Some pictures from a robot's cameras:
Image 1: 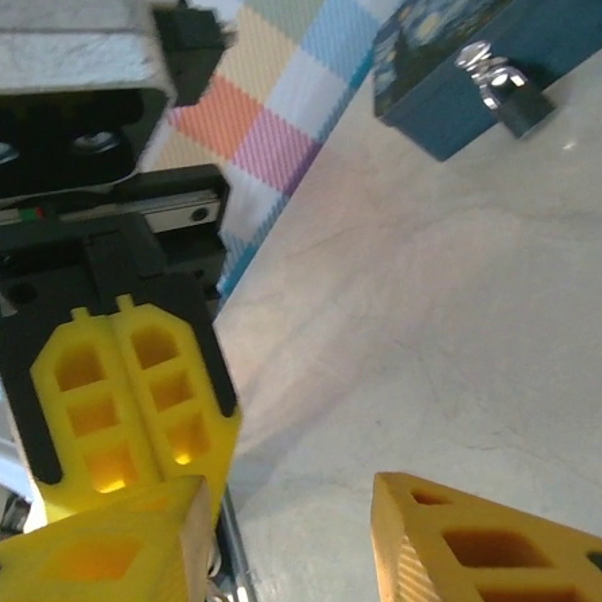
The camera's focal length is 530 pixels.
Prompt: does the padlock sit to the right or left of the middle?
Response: Right

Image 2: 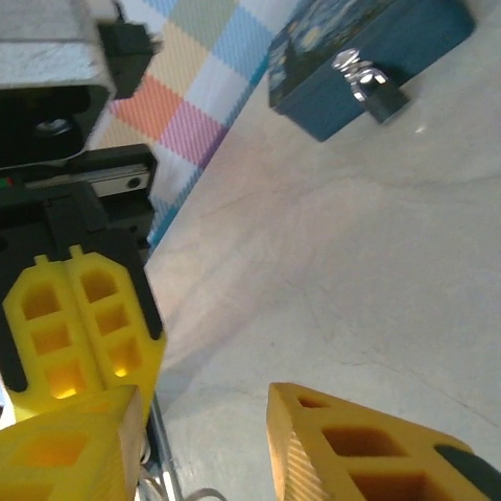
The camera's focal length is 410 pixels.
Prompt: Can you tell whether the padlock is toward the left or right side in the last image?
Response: Right

